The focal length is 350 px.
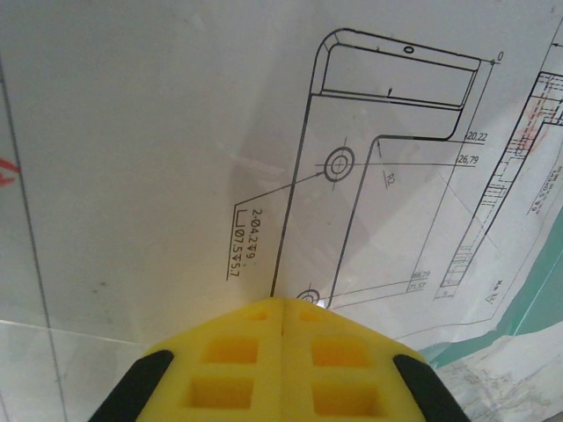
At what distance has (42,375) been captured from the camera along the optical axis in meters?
0.071

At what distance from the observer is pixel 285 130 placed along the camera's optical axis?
0.229ft

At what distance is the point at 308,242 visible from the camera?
0.291 feet

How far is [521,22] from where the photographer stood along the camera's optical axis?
0.083m

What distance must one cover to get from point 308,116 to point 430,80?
32 millimetres

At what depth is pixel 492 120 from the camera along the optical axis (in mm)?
92

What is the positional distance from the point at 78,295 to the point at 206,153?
37 millimetres

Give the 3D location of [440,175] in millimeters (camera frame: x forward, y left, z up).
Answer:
(93, -43, 9)

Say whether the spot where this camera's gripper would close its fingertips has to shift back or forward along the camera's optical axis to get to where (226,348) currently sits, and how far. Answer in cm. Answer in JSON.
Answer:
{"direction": "back", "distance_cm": 2.4}

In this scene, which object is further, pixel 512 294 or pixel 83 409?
pixel 512 294

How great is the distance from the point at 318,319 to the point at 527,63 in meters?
0.085

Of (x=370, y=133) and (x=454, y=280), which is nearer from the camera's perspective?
(x=370, y=133)

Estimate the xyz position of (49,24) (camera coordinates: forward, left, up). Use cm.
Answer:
(4.7, 3.2, 2.6)

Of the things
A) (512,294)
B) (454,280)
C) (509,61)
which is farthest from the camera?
(512,294)

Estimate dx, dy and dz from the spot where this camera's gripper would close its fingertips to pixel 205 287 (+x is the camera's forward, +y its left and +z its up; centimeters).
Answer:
(-1.5, 1.8, 1.2)

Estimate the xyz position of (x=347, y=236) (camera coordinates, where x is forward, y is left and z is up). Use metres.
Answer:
(0.094, -0.018, -0.007)

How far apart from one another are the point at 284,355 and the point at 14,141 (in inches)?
2.21

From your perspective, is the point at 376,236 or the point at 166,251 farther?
the point at 376,236

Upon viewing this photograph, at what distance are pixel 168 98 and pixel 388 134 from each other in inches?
1.99

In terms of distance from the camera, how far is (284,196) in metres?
0.079

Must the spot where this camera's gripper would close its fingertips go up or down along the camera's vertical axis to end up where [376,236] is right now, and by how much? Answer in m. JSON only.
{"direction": "up", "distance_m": 0.022}

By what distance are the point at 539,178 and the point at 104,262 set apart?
0.422ft

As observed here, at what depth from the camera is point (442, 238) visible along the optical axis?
0.104 m

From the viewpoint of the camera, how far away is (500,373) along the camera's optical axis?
20.3 cm

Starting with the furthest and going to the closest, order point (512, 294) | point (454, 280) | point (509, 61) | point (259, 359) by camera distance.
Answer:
1. point (512, 294)
2. point (454, 280)
3. point (509, 61)
4. point (259, 359)

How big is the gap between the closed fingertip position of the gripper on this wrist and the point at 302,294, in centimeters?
0.8

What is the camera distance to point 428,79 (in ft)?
0.257
